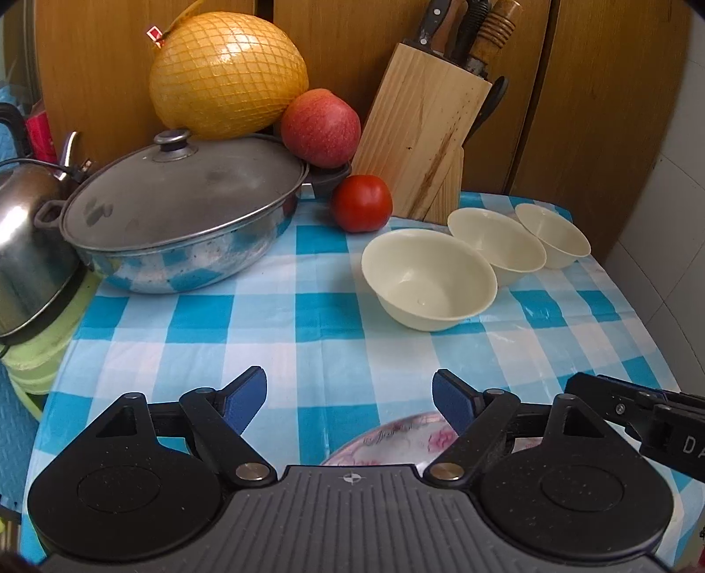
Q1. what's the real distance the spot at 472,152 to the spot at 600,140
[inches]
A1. 10.5

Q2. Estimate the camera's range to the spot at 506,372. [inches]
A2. 10.0

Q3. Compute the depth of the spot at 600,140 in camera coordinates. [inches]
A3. 16.1

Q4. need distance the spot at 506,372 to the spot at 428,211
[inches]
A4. 9.1

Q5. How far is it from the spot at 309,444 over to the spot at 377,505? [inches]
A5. 6.5

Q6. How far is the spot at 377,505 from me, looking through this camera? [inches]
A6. 2.0

